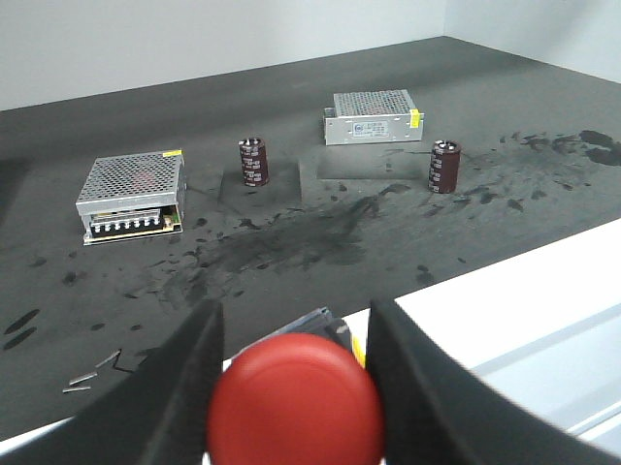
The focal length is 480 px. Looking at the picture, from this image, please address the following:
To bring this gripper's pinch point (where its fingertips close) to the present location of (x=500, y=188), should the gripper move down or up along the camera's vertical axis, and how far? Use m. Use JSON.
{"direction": "up", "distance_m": 0.055}

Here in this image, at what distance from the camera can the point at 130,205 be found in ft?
1.560

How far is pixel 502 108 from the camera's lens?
0.733 meters

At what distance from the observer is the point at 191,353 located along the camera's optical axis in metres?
0.090

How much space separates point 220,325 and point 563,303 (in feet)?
1.049

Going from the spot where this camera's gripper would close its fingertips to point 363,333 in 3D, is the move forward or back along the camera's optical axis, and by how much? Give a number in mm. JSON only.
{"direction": "forward", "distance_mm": 207}

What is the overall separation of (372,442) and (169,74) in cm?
94.3

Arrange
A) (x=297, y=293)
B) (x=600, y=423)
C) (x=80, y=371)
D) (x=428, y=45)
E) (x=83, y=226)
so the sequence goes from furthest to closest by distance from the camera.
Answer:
(x=428, y=45) → (x=83, y=226) → (x=297, y=293) → (x=80, y=371) → (x=600, y=423)

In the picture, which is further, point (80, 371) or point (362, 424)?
point (80, 371)

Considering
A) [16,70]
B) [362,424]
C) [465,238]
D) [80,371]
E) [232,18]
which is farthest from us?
[232,18]

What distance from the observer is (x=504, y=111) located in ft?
2.364

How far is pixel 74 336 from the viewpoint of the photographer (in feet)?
1.226

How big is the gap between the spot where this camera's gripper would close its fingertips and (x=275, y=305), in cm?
27.5

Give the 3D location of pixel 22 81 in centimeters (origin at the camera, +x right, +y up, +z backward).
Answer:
(-48.7, 22.6, -84.7)

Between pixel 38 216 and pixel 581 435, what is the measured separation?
0.533 m

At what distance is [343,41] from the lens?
1.055 m

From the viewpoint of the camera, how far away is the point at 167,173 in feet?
1.702

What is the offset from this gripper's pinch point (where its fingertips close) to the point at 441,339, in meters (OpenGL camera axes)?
(0.095, -0.058, -0.207)

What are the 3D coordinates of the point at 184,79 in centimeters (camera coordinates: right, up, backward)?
(-23.0, 26.0, -95.4)

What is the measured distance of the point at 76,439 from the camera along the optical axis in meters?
0.065

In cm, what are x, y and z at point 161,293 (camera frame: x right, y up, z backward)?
(-11.9, -7.1, -41.1)

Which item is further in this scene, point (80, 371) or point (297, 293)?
point (297, 293)

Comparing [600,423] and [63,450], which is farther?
[600,423]

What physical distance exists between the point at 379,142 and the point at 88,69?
0.569m

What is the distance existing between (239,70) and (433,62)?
0.392 metres

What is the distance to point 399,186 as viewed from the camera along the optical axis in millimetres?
545

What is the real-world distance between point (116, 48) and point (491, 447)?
0.952 meters
